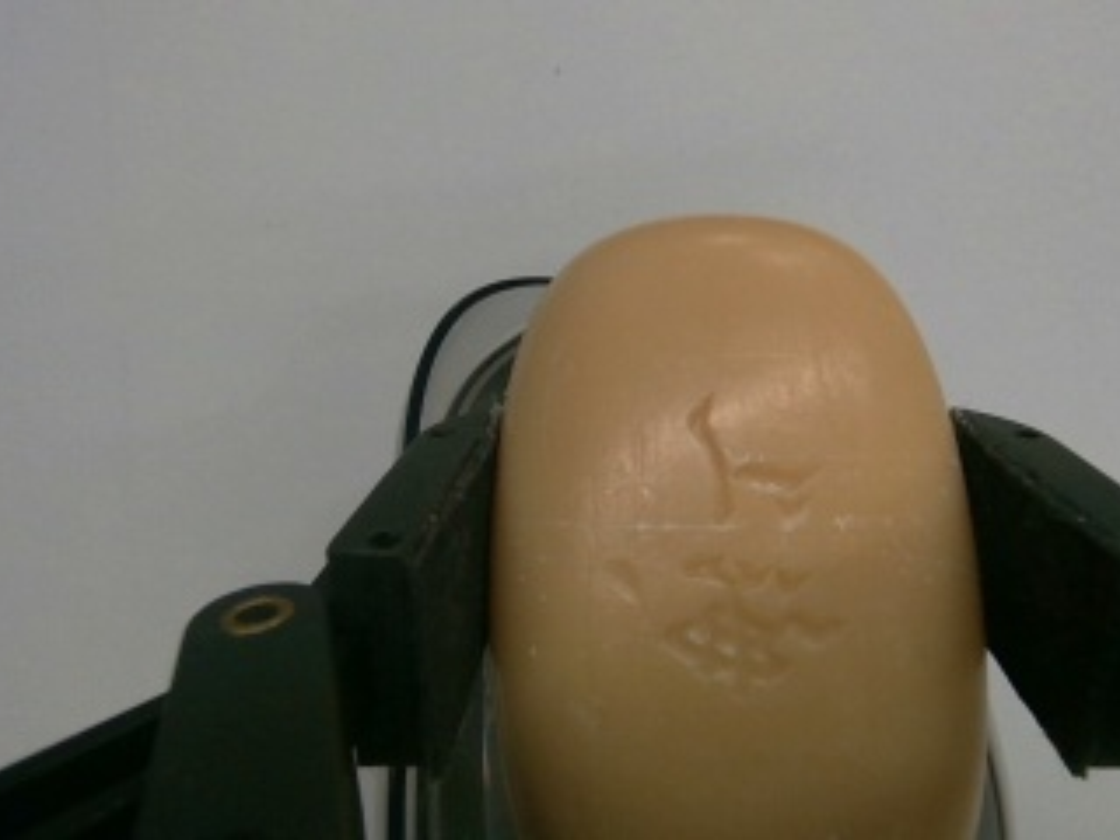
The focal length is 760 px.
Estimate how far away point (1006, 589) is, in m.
0.083
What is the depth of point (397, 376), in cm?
18.5
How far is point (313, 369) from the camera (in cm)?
18.4
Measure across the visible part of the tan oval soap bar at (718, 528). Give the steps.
Physical size ≈ 5.3 cm
Edges: (495, 528), (967, 528)
Apparent size = 967 - 495 = 472 px
